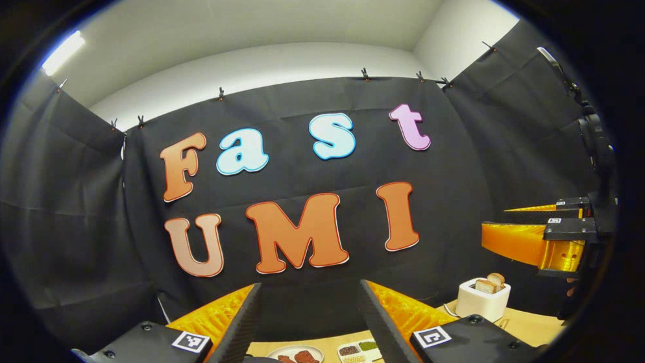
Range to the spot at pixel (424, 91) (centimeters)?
92.8 cm, roughly.
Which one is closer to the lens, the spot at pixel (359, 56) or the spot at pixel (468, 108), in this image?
The spot at pixel (468, 108), it seems.
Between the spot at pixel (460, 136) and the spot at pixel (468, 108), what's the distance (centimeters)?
Around 25.6 cm, point to point.
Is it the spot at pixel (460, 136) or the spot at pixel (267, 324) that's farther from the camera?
The more distant is the spot at pixel (460, 136).
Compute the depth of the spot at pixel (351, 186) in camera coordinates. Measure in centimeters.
Close to 78.8 cm.
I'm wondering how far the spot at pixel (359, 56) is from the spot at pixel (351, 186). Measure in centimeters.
The distance is about 169.4 cm.
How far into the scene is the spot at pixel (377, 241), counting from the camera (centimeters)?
About 71.4 cm from the camera.
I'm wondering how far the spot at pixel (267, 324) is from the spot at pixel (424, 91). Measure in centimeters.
Close to 149.3 cm.
